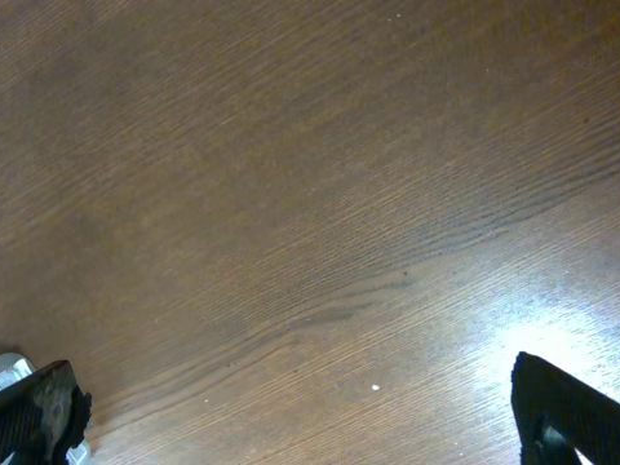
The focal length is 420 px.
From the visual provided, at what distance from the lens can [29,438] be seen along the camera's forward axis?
72 mm

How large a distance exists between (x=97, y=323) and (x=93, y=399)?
0.064m

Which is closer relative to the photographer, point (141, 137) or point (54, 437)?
point (54, 437)

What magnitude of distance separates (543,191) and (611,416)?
0.886 feet

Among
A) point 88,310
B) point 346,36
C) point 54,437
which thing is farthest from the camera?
point 88,310

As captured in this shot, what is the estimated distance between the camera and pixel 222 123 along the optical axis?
11.71 inches

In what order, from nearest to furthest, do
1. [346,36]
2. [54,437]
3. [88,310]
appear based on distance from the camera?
[54,437]
[346,36]
[88,310]

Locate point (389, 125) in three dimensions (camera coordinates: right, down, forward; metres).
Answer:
(0.055, -0.075, 0.300)

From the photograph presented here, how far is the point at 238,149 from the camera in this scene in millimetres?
300

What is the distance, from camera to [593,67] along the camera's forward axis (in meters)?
0.298

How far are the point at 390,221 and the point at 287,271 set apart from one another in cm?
8.4

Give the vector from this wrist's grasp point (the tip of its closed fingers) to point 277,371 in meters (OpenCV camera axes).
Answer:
(-0.018, 0.072, 0.227)

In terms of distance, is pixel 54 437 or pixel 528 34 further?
pixel 528 34

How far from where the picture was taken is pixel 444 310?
1.041 ft

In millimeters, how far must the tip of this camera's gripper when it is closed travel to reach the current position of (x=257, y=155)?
227

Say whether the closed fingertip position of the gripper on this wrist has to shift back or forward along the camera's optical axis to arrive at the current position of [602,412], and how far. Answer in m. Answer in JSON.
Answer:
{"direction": "back", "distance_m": 0.023}

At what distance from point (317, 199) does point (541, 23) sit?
0.192 metres

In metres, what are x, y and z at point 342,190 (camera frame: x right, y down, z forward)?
(0.023, -0.030, 0.305)

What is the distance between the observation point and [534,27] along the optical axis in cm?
29.4

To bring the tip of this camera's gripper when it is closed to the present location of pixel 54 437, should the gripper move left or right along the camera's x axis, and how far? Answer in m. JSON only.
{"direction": "left", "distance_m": 0.043}

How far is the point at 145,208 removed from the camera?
0.304 m

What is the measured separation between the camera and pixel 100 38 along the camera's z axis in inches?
11.36

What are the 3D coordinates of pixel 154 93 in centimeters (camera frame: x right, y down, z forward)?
(-11.3, -10.0, 29.4)

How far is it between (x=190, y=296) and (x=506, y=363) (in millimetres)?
243

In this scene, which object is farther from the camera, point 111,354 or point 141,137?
point 111,354

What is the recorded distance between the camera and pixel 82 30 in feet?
0.944

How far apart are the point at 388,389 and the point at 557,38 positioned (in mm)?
275
